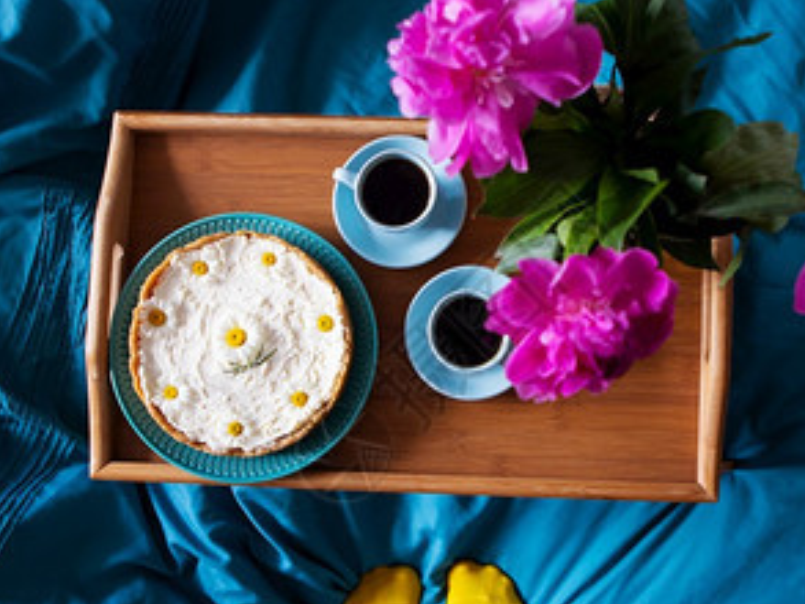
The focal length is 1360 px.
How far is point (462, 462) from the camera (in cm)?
114.0
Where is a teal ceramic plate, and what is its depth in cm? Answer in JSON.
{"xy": [322, 429], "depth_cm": 111.8}
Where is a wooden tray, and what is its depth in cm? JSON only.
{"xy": [399, 404], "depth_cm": 113.7}
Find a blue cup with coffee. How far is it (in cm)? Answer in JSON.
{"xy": [391, 190], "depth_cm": 112.7}
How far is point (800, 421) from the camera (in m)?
1.289
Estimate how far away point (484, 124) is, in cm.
84.5
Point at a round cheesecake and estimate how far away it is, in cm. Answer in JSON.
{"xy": [240, 344], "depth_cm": 110.7}
